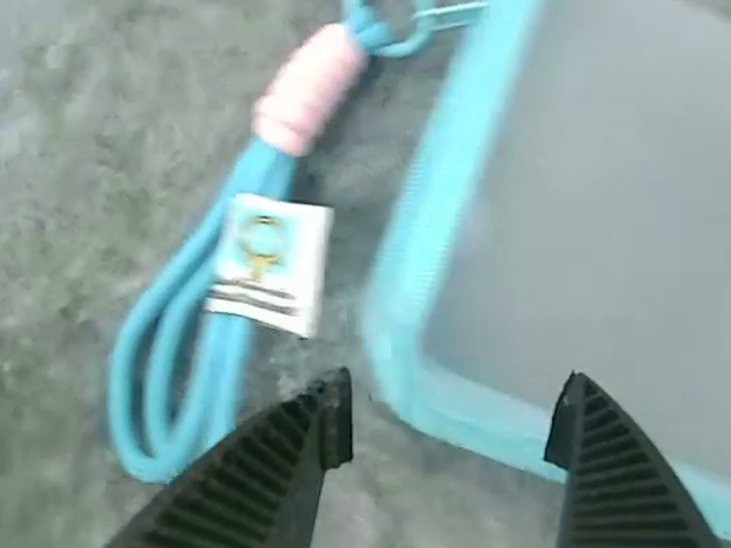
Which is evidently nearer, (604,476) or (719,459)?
(604,476)

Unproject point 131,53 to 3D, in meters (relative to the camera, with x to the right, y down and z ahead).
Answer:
(-0.062, -0.058, 0.171)

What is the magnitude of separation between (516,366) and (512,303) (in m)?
0.019

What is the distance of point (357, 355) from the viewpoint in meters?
0.176

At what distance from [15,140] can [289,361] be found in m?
0.091

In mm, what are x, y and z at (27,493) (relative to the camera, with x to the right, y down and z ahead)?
(-90, 59, 172)

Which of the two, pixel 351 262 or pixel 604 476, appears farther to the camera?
pixel 351 262

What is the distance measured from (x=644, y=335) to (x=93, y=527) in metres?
0.165

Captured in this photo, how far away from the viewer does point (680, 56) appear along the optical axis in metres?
0.183

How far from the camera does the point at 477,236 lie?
0.583 ft

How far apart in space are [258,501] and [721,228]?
0.522 ft

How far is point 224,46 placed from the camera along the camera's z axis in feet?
0.566

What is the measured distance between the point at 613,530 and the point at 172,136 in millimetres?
142

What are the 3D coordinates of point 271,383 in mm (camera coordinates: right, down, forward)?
(-26, 31, 175)

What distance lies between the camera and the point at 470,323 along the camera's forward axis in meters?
0.178

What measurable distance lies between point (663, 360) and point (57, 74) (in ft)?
0.611

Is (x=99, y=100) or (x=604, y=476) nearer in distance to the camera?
(x=604, y=476)

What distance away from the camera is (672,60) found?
0.183 metres

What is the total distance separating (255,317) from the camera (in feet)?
0.558

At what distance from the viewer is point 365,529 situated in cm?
17.7

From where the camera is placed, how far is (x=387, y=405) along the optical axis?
0.579 ft
